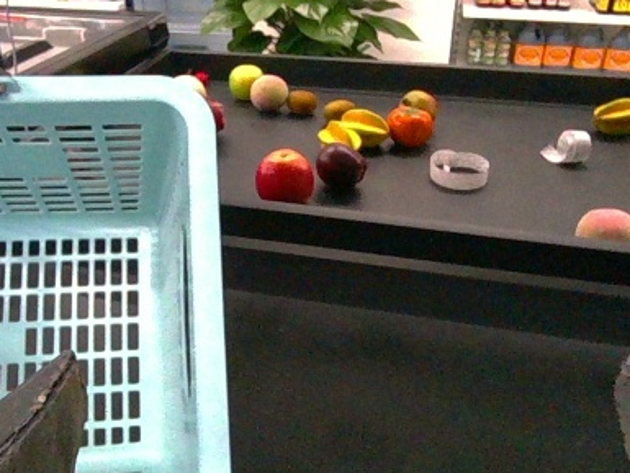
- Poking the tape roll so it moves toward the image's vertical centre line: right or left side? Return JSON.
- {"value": "right"}
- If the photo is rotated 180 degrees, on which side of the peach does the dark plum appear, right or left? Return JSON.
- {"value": "right"}
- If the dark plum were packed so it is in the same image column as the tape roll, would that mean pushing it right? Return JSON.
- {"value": "yes"}
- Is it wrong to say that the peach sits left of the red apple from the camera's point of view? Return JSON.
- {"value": "yes"}
